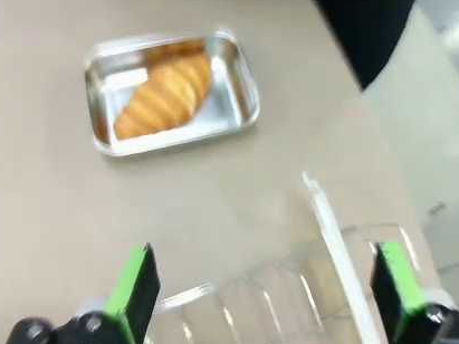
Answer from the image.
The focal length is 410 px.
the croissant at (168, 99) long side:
10.4 cm.
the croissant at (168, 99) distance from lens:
44.0 cm.
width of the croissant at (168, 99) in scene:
7.1 cm.
